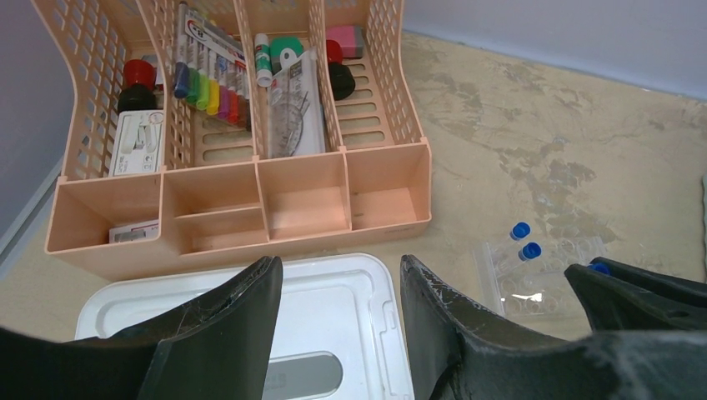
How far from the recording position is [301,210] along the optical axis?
37.1cm

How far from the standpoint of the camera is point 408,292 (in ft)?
0.405

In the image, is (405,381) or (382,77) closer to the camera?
(405,381)

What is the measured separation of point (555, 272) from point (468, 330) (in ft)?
1.233

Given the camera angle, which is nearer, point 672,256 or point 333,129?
point 333,129

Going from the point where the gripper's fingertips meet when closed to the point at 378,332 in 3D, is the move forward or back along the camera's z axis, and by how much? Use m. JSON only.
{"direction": "forward", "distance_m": 0.185}

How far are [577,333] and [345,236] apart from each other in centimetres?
25.8

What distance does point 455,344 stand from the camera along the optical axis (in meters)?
0.068

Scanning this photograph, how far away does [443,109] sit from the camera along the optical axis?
1.582 feet

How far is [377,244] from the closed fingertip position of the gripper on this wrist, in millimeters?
242

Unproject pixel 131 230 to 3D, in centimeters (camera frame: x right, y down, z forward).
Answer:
(-22.6, 2.7, 35.3)

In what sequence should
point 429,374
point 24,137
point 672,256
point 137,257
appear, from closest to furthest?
point 429,374, point 137,257, point 24,137, point 672,256

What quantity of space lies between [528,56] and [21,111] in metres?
0.660

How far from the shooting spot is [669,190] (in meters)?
0.455

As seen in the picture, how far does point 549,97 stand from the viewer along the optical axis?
51.0cm

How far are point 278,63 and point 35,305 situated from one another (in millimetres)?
363

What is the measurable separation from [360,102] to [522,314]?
0.314 metres

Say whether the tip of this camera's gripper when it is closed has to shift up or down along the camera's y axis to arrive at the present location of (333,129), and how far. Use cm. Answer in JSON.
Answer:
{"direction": "up", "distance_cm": 10.4}

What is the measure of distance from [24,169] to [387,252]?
1.338ft

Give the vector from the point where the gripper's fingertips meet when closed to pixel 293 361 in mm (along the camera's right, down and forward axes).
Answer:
(-51, 115, 169)

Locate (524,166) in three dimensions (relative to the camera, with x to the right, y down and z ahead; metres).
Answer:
(0.210, -0.047, 0.451)

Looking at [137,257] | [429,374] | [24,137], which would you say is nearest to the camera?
[429,374]

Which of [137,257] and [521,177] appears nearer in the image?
[137,257]

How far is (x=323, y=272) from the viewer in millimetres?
355

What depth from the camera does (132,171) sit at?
35.7 centimetres

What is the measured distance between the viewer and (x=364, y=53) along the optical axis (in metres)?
0.509

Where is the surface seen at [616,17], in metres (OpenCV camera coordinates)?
(0.353, -0.255, 0.485)
